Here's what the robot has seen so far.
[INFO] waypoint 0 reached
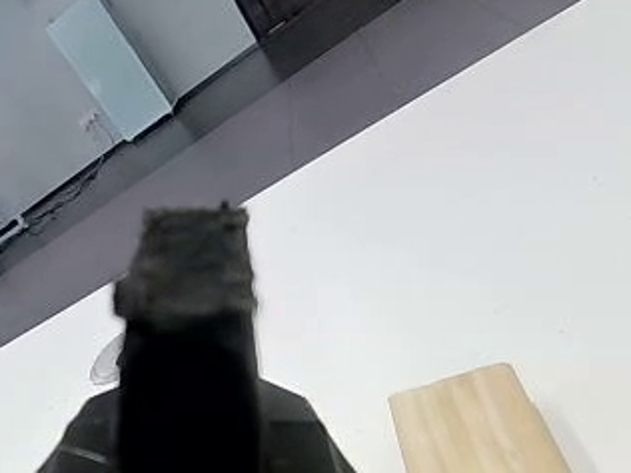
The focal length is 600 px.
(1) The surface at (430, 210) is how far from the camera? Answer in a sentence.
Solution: The camera sees the surface at (430, 210) at a depth of 0.327 m.
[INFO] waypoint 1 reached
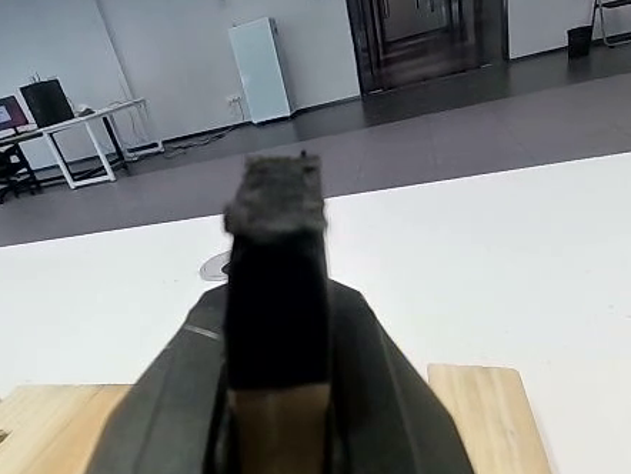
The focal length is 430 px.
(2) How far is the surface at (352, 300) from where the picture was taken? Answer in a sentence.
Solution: Relative to the camera, the surface at (352, 300) sits at a depth of 0.078 m.
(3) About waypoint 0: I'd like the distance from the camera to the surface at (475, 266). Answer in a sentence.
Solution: From the look of it, the surface at (475, 266) is 0.270 m from the camera.
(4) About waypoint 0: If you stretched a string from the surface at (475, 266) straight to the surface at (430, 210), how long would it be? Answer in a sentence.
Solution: From the surface at (475, 266) to the surface at (430, 210) it is 0.063 m.
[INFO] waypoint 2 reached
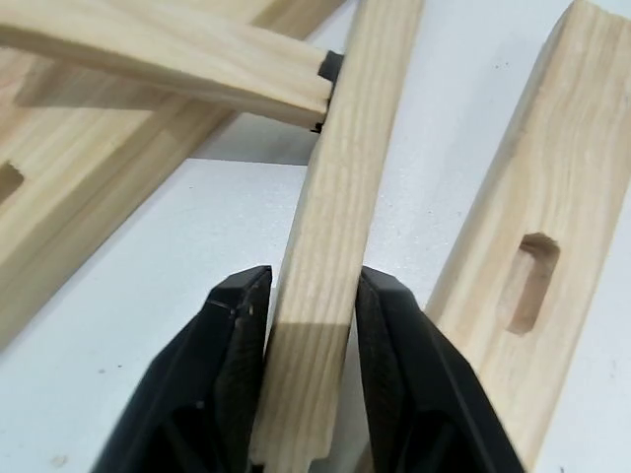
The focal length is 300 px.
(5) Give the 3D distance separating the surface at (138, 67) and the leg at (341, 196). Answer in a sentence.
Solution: As the crow flies, the surface at (138, 67) to the leg at (341, 196) is 0.075 m.
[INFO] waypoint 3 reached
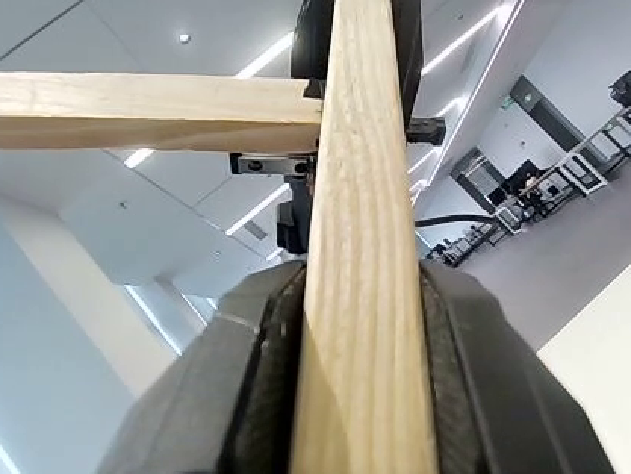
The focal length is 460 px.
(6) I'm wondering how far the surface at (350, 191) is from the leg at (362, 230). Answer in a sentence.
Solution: distance from the leg at (362, 230) to the surface at (350, 191) is roughly 0.012 m
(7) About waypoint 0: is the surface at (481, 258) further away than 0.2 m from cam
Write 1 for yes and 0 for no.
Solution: 1
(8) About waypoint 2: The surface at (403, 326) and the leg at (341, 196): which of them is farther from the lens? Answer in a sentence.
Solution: Checking the surface at (403, 326) against the leg at (341, 196), the farther from the camera turns out to be the leg at (341, 196).
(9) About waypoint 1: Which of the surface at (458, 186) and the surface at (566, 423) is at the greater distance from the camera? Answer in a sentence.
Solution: From the camera's viewpoint, the farther of the surface at (458, 186) and the surface at (566, 423) is the surface at (458, 186).
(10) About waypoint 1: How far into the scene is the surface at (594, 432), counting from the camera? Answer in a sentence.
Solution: The camera depth at the surface at (594, 432) is 0.170 m.
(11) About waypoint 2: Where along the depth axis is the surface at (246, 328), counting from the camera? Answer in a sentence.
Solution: The distance from the camera to the surface at (246, 328) comes out to 0.071 m.
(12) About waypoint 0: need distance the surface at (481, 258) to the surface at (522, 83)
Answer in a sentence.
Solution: Going straight from the surface at (481, 258) to the surface at (522, 83) covers 0.160 m.
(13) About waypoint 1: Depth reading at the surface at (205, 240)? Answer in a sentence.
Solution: Along the camera's viewing axis, the surface at (205, 240) is 0.453 m out.
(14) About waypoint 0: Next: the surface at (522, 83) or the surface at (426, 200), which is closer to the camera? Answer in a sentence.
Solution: Out of the surface at (522, 83) and the surface at (426, 200), closest to the camera is the surface at (426, 200).
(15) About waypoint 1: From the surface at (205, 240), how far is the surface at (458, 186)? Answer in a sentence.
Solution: The 3D distance between the surface at (205, 240) and the surface at (458, 186) comes to 0.262 m.
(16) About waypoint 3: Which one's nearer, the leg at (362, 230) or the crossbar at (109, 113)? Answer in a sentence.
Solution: Depth-wise, of the leg at (362, 230) and the crossbar at (109, 113), the nearer is the leg.
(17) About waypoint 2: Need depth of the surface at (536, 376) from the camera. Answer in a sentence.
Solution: The camera is separated from the surface at (536, 376) by 0.085 m.
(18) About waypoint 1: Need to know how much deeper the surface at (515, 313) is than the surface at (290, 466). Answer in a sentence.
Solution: The surface at (515, 313) is farther from the camera than the surface at (290, 466) by 0.181 m.
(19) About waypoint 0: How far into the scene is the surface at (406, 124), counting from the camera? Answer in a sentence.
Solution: The surface at (406, 124) appears at a camera distance of 0.441 m.
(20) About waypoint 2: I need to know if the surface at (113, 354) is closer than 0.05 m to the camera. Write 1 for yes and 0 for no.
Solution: 0
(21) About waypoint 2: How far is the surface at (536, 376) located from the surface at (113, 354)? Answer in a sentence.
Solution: The surface at (536, 376) and the surface at (113, 354) are 0.137 m apart.
